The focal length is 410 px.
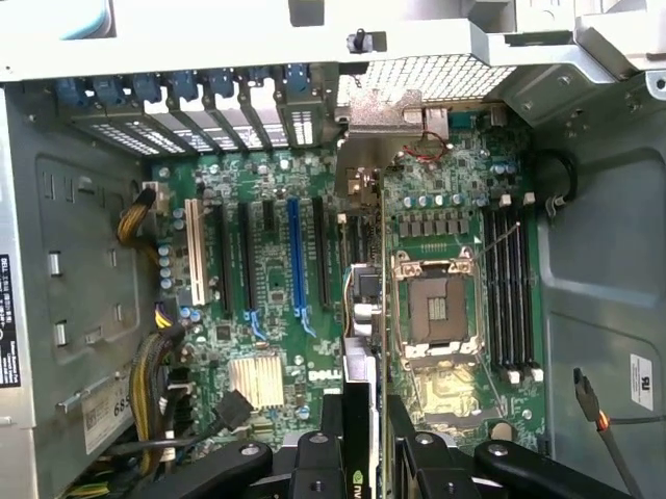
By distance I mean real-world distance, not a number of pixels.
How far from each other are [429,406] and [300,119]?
0.843 ft

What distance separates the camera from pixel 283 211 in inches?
13.52

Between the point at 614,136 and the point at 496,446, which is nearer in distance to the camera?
the point at 496,446

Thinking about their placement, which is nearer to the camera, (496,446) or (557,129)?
(496,446)

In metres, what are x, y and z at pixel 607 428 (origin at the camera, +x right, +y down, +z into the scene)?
(0.148, 0.094, 0.218)

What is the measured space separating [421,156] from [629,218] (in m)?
0.16

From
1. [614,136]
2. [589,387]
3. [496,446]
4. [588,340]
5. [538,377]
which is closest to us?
[496,446]

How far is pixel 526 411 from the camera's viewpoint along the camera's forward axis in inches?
13.88

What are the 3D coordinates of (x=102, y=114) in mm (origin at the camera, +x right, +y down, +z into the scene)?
(-130, -79, 230)

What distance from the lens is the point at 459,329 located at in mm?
348

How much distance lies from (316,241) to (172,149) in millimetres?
135

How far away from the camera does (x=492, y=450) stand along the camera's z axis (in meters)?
0.10

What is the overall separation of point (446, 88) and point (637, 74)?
4.35 inches

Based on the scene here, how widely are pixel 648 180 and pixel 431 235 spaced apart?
0.16 metres

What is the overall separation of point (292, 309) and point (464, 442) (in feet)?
0.62

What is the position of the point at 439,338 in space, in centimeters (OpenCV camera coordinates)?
(9.1, 7.2, 34.8)

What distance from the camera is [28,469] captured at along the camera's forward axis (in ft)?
0.65

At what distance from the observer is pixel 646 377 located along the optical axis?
23.8 centimetres

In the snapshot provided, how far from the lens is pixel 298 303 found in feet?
1.11

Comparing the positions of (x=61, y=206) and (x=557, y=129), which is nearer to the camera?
(x=61, y=206)

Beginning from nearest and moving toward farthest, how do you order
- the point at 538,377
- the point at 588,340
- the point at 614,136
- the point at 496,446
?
the point at 496,446, the point at 614,136, the point at 588,340, the point at 538,377

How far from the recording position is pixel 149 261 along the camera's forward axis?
33.8cm

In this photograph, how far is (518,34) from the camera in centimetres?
21.0
